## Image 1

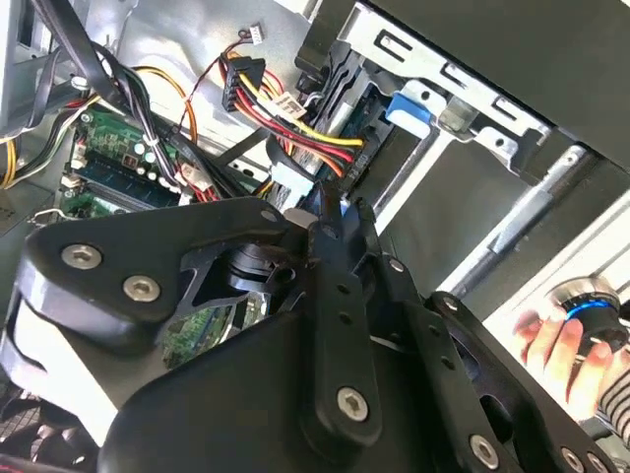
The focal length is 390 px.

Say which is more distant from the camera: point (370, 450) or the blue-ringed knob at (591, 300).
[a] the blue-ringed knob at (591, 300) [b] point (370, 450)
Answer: a
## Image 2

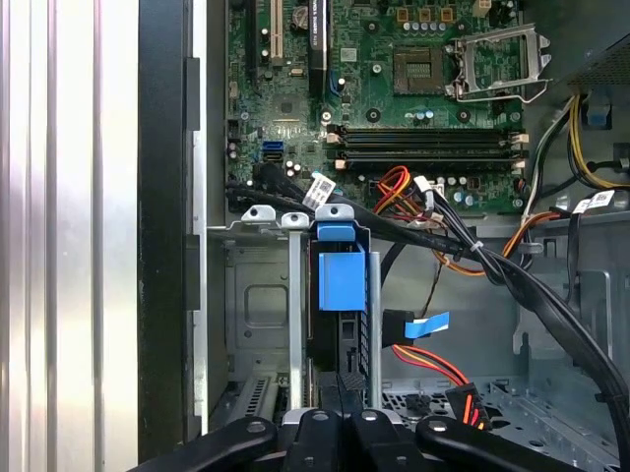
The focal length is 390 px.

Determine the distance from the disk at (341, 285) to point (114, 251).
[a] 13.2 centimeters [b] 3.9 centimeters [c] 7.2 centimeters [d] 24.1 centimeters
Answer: d
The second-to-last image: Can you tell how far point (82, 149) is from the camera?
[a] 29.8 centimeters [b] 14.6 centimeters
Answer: a
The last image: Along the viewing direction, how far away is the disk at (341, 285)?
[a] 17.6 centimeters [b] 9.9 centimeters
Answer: a
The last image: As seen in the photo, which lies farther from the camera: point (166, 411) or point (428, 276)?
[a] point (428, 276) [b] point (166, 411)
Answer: a
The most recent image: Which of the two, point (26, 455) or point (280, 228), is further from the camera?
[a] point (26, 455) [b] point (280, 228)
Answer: a
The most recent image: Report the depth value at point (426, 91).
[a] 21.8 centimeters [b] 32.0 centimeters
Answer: b
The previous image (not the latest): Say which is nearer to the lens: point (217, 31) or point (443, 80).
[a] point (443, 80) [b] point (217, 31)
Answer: a
